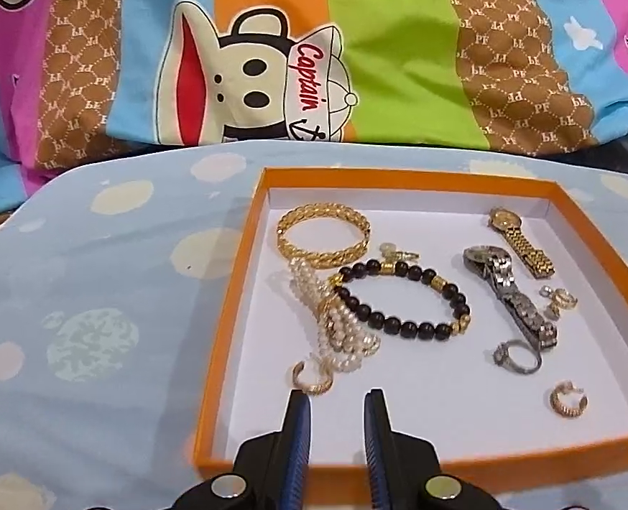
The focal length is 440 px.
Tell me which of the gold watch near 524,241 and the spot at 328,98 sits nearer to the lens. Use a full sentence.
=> Of the gold watch near 524,241 and the spot at 328,98, the one in front from the camera's view is the gold watch near 524,241.
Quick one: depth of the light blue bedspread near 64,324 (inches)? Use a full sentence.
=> The range from the camera to the light blue bedspread near 64,324 is 8.4 in.
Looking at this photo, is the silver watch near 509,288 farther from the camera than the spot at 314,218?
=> No
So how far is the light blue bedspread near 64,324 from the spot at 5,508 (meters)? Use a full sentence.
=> The actual distance between the light blue bedspread near 64,324 and the spot at 5,508 is close to 0.109 m.
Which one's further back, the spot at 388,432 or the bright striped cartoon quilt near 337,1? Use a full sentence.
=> Of the pair the spot at 388,432 and the bright striped cartoon quilt near 337,1, the one farther out is the bright striped cartoon quilt near 337,1.
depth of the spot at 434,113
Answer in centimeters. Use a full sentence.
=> Along the camera's viewing axis, the spot at 434,113 is 47.0 cm out.
